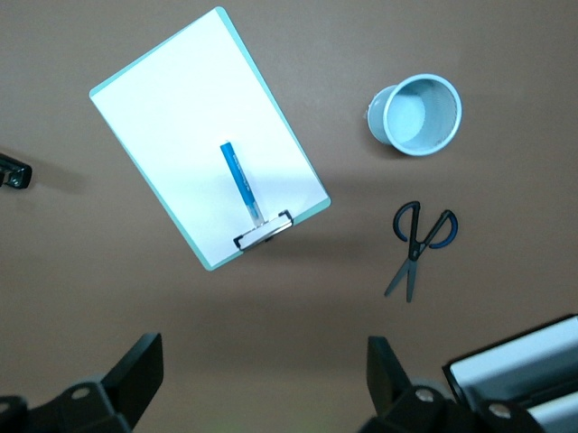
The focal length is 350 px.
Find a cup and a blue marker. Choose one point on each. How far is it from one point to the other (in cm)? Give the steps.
Cup: at (414, 116), depth ≈ 48.5 cm
Blue marker: at (229, 155), depth ≈ 48.7 cm
Gap across the image ≈ 26.2 cm
Depth gap = 48.7 - 48.5 = 0.2 cm
Total distance = sqrt(gap across the image^2 + depth gap^2) = sqrt(26.2^2 + 0.2^2) = 26.2 cm
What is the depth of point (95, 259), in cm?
54.4
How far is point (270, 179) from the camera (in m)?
0.510
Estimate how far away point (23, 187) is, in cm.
50.7
